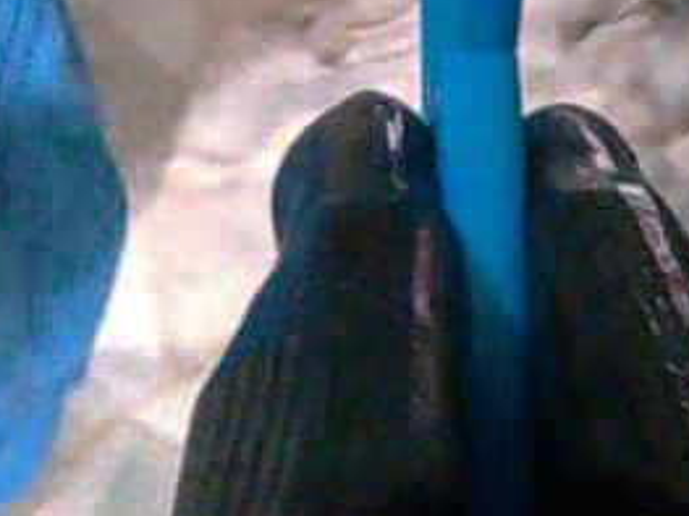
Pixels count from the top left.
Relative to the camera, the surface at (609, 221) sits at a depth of 7 cm.
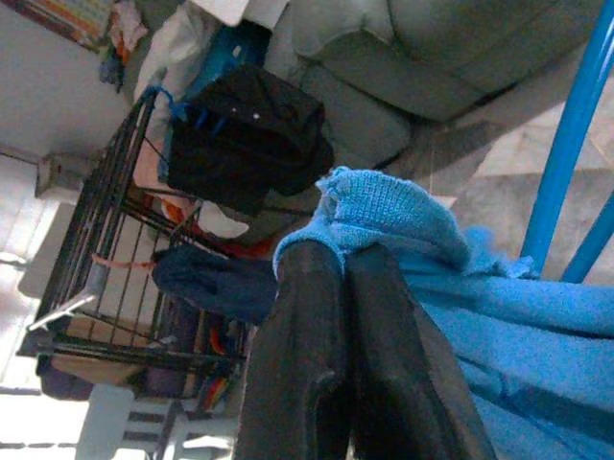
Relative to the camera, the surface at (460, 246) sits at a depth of 10 cm.
